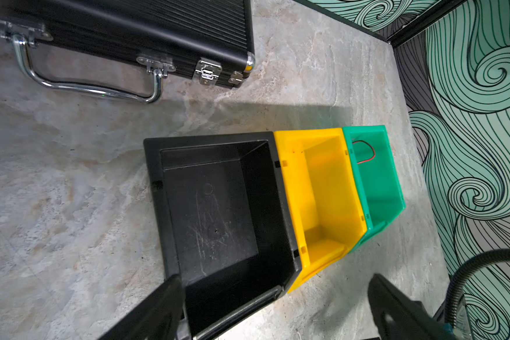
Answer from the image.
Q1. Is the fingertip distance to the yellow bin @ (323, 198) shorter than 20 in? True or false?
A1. true

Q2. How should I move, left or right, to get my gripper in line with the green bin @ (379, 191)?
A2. right

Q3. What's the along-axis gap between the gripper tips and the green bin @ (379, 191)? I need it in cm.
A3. roughly 24.6 cm

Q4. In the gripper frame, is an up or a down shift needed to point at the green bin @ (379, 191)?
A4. down

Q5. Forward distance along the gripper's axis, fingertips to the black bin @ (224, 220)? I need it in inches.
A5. roughly 5.2 in

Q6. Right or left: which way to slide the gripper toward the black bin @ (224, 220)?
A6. left

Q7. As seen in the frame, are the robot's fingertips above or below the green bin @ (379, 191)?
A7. below

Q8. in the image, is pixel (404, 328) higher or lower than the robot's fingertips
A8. lower

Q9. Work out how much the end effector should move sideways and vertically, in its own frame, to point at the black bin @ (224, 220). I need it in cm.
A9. left: 6.1 cm, down: 7.4 cm

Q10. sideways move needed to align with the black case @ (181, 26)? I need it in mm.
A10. left: 89 mm

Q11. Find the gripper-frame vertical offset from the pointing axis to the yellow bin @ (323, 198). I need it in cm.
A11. down: 9.3 cm

